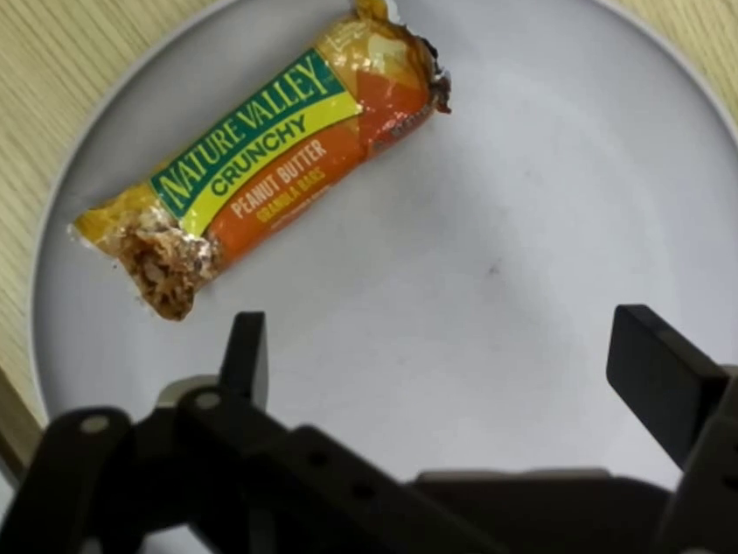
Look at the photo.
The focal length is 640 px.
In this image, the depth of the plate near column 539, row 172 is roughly 9.0 inches.
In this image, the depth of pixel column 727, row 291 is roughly 9.6 inches.
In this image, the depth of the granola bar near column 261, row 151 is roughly 7.6 inches.
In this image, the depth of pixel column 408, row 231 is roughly 9.1 inches.
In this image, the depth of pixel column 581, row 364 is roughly 10.0 inches.
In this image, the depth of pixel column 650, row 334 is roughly 5.7 inches.
